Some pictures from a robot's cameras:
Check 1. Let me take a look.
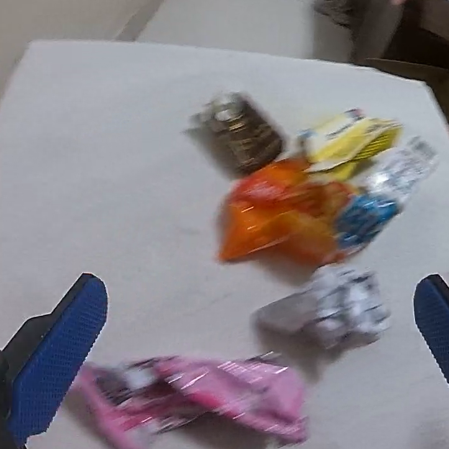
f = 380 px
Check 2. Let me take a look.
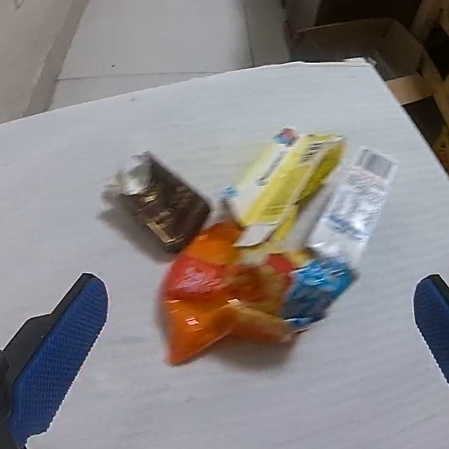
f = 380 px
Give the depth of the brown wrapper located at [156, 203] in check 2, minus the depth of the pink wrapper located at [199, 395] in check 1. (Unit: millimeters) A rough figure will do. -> 98 millimetres
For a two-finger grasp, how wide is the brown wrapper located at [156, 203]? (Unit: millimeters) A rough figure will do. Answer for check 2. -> 51 millimetres
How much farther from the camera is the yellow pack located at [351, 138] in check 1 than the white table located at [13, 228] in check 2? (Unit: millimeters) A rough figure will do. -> 84 millimetres
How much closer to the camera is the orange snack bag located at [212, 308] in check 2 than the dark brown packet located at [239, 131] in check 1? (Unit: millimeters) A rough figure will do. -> 115 millimetres
